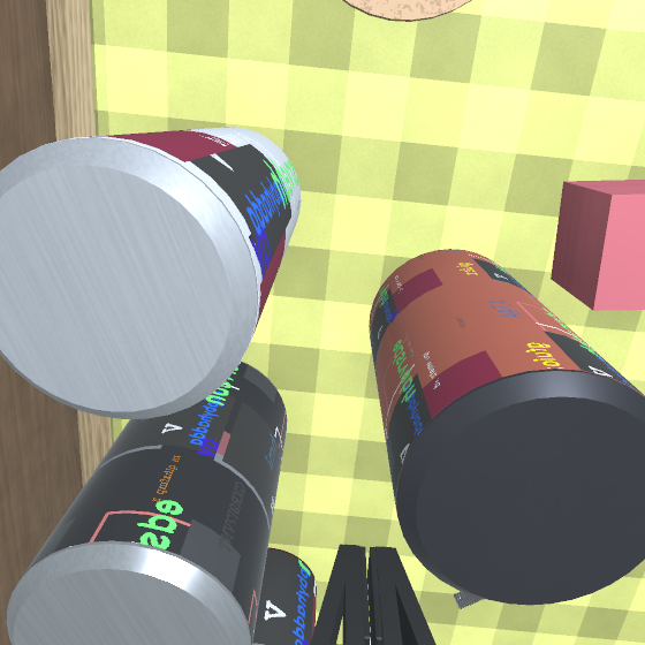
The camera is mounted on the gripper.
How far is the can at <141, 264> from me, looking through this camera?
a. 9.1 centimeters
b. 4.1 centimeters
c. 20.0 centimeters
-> a
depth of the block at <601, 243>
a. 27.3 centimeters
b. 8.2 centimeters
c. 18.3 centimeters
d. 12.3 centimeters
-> c
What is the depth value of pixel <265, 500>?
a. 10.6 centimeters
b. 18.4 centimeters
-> b
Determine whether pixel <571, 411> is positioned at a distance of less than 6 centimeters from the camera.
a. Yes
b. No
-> b
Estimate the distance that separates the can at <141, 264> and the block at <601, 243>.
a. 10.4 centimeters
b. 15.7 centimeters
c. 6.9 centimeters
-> b
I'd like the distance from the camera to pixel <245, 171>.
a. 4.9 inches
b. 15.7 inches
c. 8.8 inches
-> a
